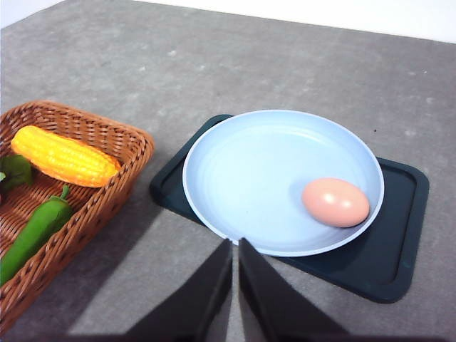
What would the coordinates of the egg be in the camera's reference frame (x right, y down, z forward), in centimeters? (8.8, 2.8, 28.1)
